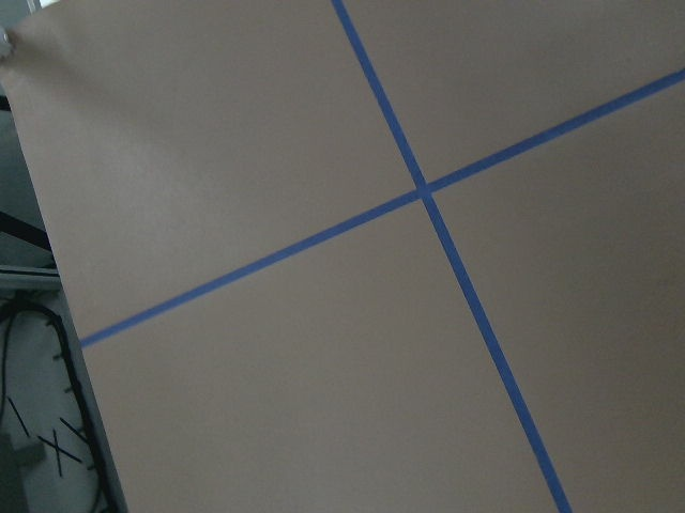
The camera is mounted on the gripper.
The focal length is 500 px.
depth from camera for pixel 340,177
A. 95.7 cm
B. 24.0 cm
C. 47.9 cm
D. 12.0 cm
C
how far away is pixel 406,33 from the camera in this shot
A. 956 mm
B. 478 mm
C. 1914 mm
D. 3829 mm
B
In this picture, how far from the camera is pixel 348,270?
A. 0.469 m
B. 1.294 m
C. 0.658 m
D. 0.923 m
A
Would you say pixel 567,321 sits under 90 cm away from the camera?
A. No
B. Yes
B
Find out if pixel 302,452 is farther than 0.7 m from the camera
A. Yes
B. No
B
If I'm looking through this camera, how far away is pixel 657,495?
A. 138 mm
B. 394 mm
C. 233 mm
B
